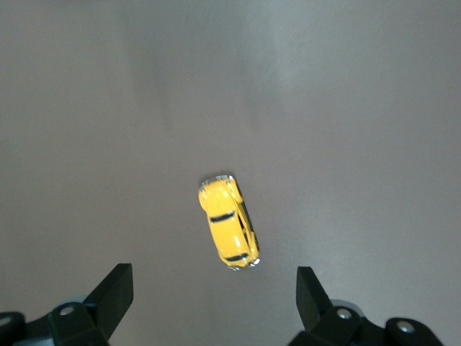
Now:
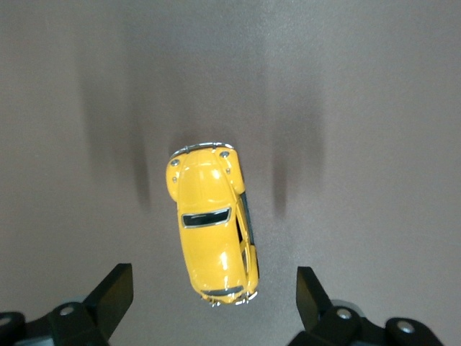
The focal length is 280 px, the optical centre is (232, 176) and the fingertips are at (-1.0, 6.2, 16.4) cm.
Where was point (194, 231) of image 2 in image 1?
[217, 224]
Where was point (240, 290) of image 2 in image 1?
[247, 256]
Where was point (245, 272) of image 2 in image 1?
[248, 246]
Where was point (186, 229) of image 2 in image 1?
[213, 224]
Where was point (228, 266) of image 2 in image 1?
[239, 243]
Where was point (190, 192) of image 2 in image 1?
[212, 205]
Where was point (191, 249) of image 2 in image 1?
[217, 235]
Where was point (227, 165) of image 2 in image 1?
[230, 188]
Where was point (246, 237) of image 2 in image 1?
[246, 226]
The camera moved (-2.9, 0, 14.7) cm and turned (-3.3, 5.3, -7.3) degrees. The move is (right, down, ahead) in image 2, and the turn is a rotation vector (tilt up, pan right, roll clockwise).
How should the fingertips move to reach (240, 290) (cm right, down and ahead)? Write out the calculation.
In image 1: (247, 256)
Lens distortion: small
Without the rotation = (247, 256) rotated by (3.3, -5.3, 7.3) degrees = (212, 239)
Disparity in y = 239 − 290 = -51 px
Pixels from centre = 239 − 176 = 63 px
Depth = (focal length × move down − pixels from centre × move ahead) / disparity = (280 × 0 − 63 × 14.7) / (-51) = (0 − 926.1) / (-51) = -926.1 / (-51) = 18.2 cm
Right of the camera = (x − centre x) × depth / focal length = (240 − 232) × 18.2 / 280 = 0.5 cm
Down from the camera = (y − centre y) × depth / focal length = (290 − 176) × 18.2 / 280 = 7.4 cm
From the fingertips = (right, down, depth) − fingertips = (0.5, 7.4, 18.2) − (-1.0, 6.2, 16.4) = (1.5, 1.2, 1.8) cm
Is that point where the fingertips would close? no
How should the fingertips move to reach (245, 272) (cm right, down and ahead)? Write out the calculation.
In image 1: (248, 246)
Lens distortion: small
Without the rotation = (248, 246) rotated by (3.3, -5.3, 7.3) degrees = (214, 229)
Disparity in y = 229 − 272 = -43 px
Pixels from centre = 229 − 176 = 53 px
Depth = (focal length × move down − pixels from centre × move ahead) / disparity = (280 × 0 − 53 × 14.7) / (-43) = (0 − 779.1) / (-43) = -779.1 / (-43) = 18.1 cm
Right of the camera = (x − centre x) × depth / focal length = (245 − 232) × 18.1 / 280 = 0.8 cm
Down from the camera = (y − centre y) × depth / focal length = (272 − 176) × 18.1 / 280 = 6.2 cm
From the fingertips = (right, down, depth) − fingertips = (0.8, 6.2, 18.1) − (-1.0, 6.2, 16.4) = (1.8, 0.0, 1.7) cm
Is that point where the fingertips would close? no
